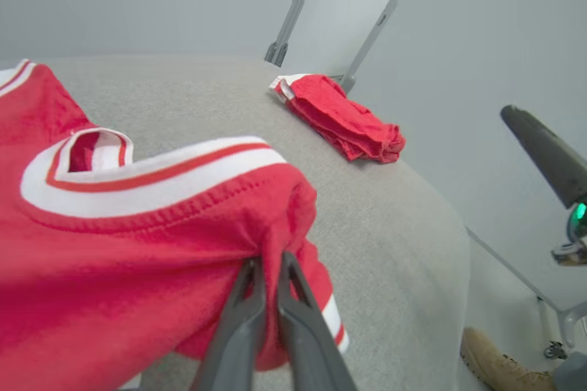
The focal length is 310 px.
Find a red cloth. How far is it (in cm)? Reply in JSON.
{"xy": [364, 138], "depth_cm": 36.8}
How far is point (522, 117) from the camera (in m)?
0.20
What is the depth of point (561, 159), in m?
0.18
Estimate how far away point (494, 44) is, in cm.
81.9
